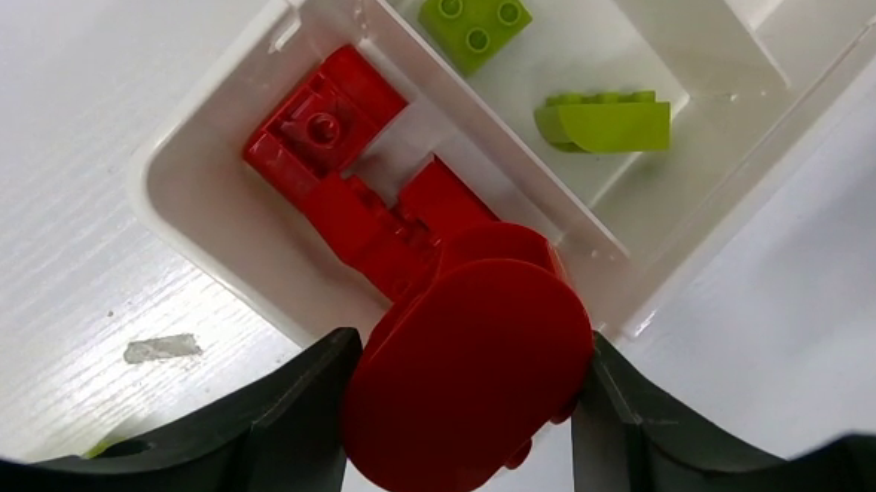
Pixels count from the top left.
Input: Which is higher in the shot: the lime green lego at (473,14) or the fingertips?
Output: the lime green lego at (473,14)
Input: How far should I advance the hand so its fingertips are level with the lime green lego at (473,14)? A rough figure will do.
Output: approx. 139 millimetres
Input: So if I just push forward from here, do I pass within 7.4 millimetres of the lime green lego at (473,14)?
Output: no
